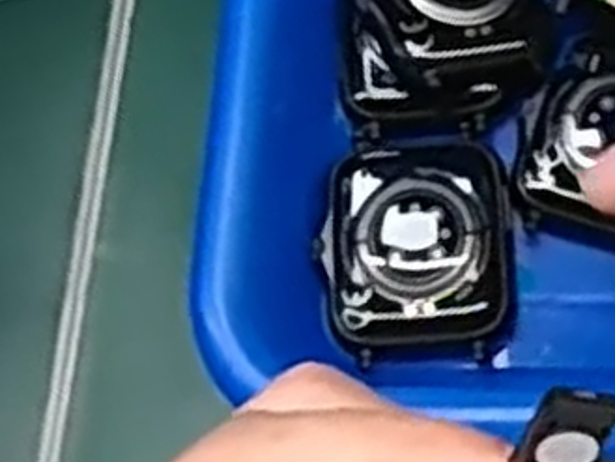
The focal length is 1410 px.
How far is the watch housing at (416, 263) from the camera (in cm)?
27.7
